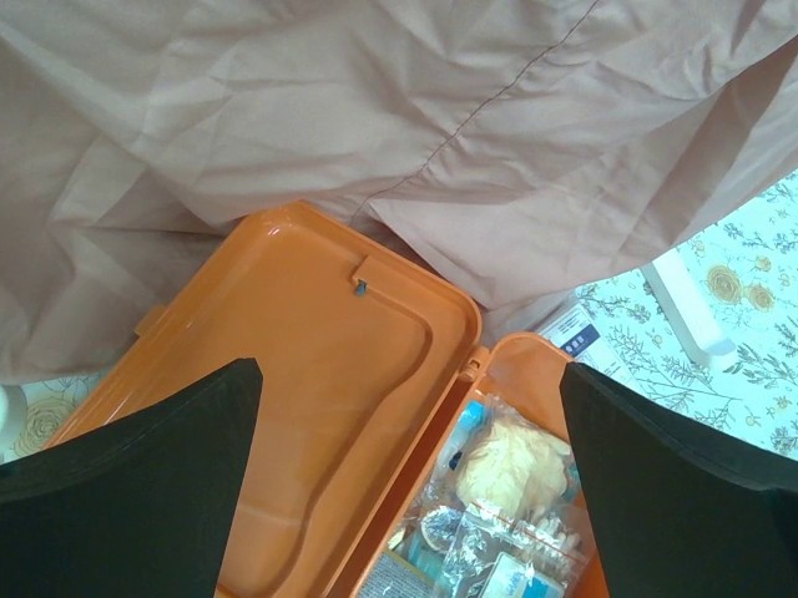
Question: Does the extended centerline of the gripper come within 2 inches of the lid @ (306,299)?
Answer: No.

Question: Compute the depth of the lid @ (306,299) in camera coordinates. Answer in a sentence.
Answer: The depth is 12.8 inches.

